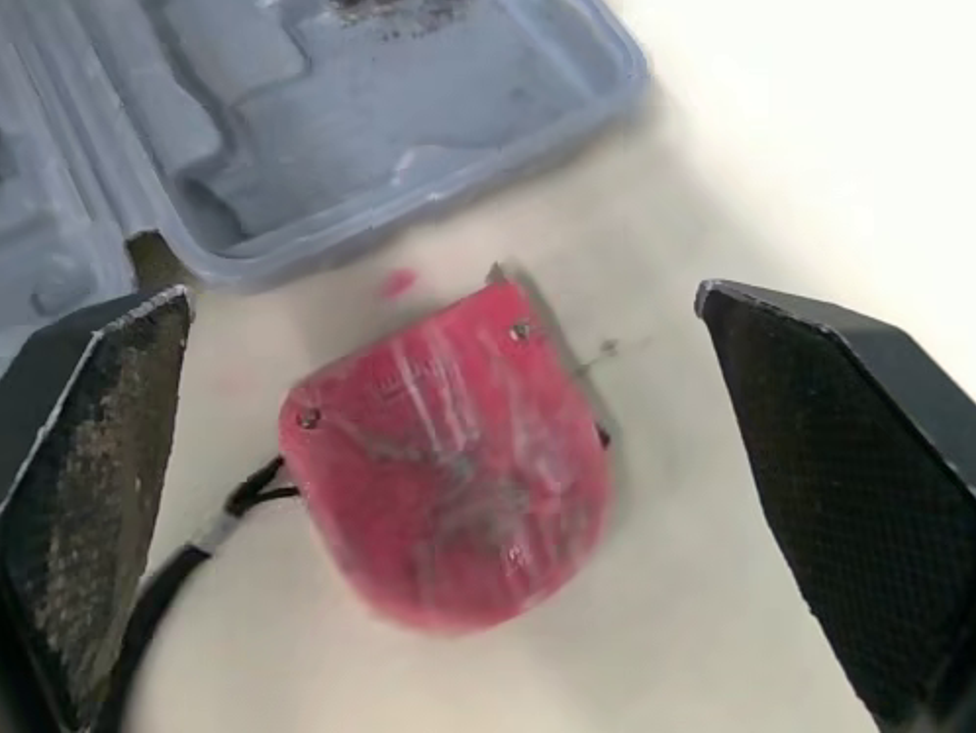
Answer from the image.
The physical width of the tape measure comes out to 6cm.
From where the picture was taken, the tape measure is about 15cm away.
